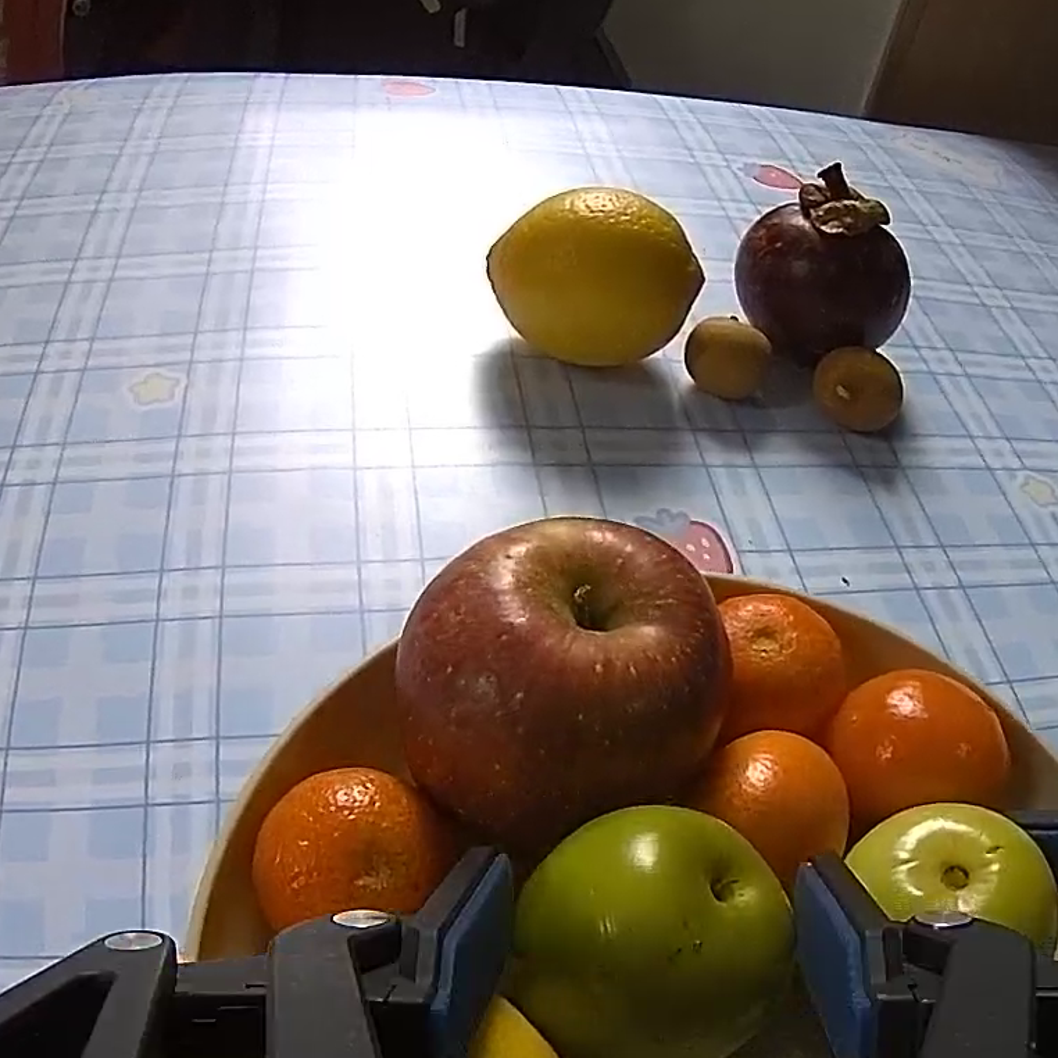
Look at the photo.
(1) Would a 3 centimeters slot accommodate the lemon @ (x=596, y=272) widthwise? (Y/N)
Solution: N
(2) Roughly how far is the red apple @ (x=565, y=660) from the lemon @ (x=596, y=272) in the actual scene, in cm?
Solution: ~15.6 centimeters
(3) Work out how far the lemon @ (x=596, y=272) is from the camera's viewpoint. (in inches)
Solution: ~11.2 inches
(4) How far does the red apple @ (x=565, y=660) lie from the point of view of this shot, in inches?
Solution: ~6.8 inches
